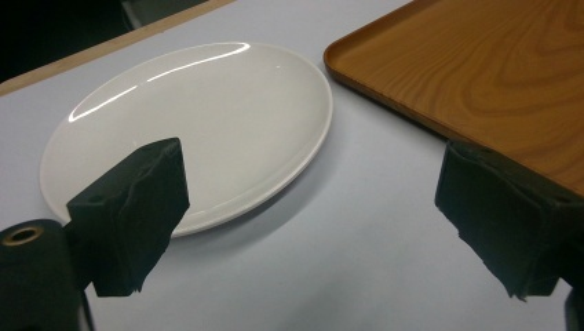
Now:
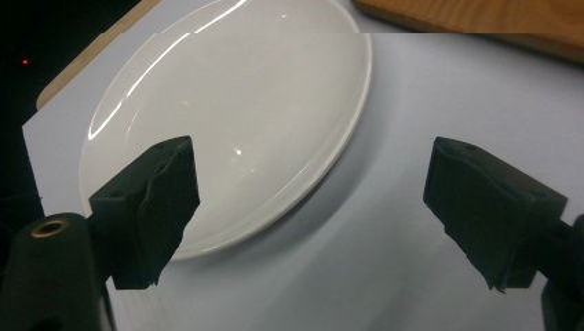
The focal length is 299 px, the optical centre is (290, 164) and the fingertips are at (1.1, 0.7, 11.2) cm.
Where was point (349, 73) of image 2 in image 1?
[313, 122]
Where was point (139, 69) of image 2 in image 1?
[128, 82]
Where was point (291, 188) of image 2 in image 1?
[253, 193]
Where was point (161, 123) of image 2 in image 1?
[140, 130]
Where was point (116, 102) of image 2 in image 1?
[97, 104]
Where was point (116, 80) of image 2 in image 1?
[103, 87]
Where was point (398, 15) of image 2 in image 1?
[361, 85]
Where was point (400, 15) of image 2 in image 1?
[362, 86]
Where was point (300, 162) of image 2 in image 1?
[262, 178]
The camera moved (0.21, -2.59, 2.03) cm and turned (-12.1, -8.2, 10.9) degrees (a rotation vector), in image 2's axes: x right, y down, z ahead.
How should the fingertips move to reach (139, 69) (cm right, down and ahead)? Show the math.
Match in image 1: (128, 82)
Lens distortion: small
Without the rotation = (128, 82) rotated by (12.1, 8.2, -10.9) degrees = (152, 47)
Parallax in y = 47 - 69 = -22 px
Pixels from centre = 47 - 164 = -117 px
Depth = (focal length · move down - pixels from centre · move ahead) / parallax = (299 · (-2.59) - (-117) · 2.03) / (-22) = (-774.41 - (-237.51)) / (-22) = -536.9 / (-22) = 24.4 cm
Right of the camera = (x - centre x) · depth / focal length = (139 - 290) · 24.4 / 299 = -12.3 cm
Down from the camera = (y - centre y) · depth / focal length = (69 - 164) · 24.4 / 299 = -7.8 cm
From the fingertips = (right, down, depth) - fingertips = (-12.3, -7.8, 24.4) - (1.1, 0.7, 11.2) = (-13.4, -8.5, 13.2) cm
Between the fingers? no
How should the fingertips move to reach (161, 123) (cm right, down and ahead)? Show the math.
Match in image 1: (140, 130)
Lens distortion: small
Without the rotation = (140, 130) rotated by (12.1, 8.2, -10.9) degrees = (176, 93)
Parallax in y = 93 - 123 = -30 px
Pixels from centre = 93 - 164 = -71 px
Depth = (focal length · move down - pixels from centre · move ahead) / parallax = (299 · (-2.59) - (-71) · 2.03) / (-30) = (-774.41 - (-144.13)) / (-30) = -630.28 / (-30) = 21.0 cm
Right of the camera = (x - centre x) · depth / focal length = (161 - 290) · 21.0 / 299 = -9.1 cm
Down from the camera = (y - centre y) · depth / focal length = (123 - 164) · 21.0 / 299 = -2.9 cm
From the fingertips = (right, down, depth) - fingertips = (-9.1, -2.9, 21.0) - (1.1, 0.7, 11.2) = (-10.2, -3.6, 9.8) cm
Between the fingers? no
